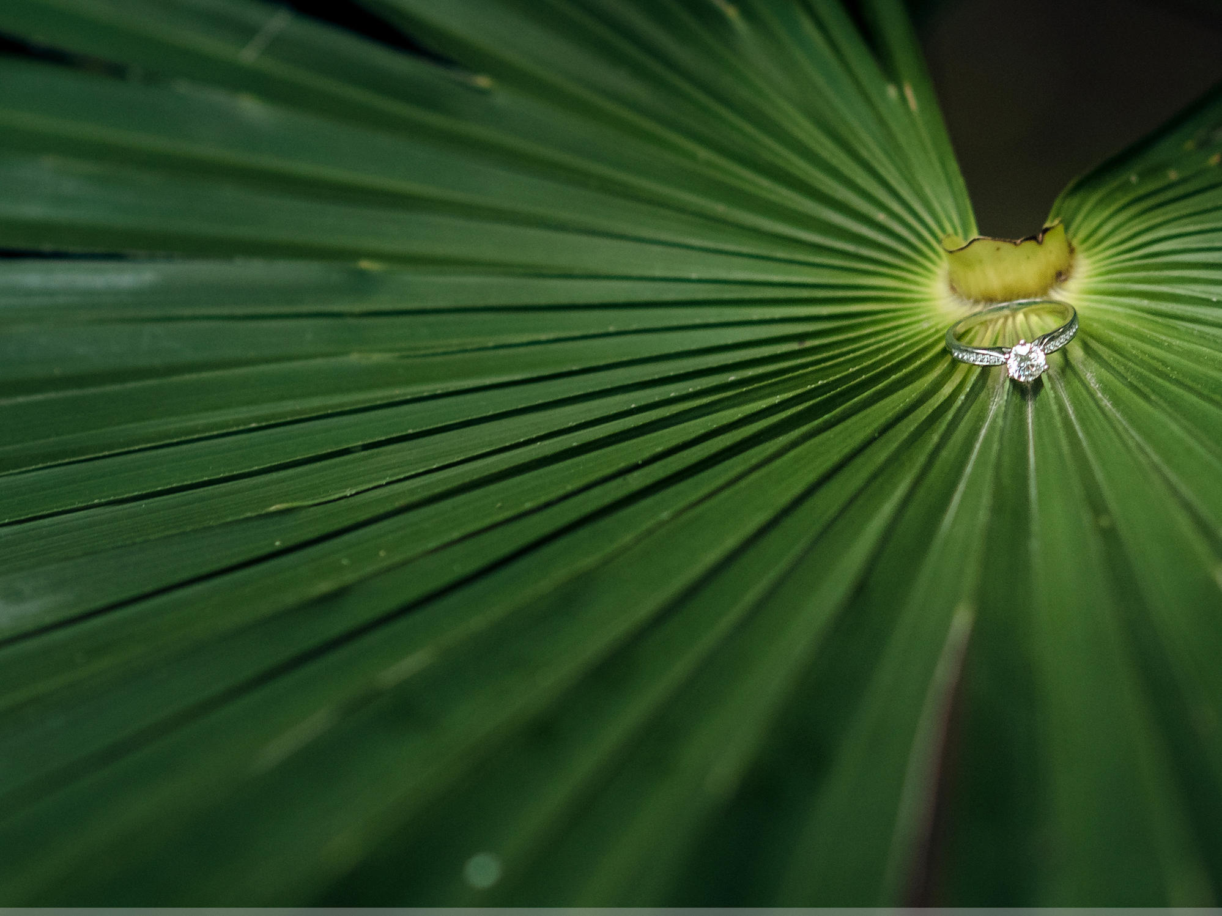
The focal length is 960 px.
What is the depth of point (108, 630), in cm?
12.4
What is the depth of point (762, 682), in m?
0.107
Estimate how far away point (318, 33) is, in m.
0.143
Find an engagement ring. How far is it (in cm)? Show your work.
Pixel: (1022, 351)
Edges: (946, 347), (1077, 332)
Size in pixels = √((1077 - 946)² + (347 - 332)²) = 132 px
Physical size ≈ 2.0 cm
Distance = focal length × physical size / size in pixels = 960 × 2.0 / 132 = 14.5 cm
